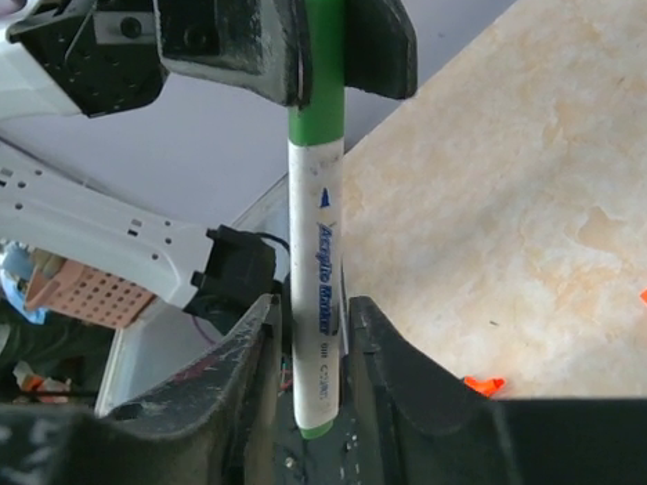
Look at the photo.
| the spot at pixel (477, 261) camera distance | 446 millimetres |
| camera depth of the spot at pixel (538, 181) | 437 millimetres |
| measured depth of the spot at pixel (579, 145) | 421 millimetres |
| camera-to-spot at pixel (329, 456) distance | 468 millimetres |
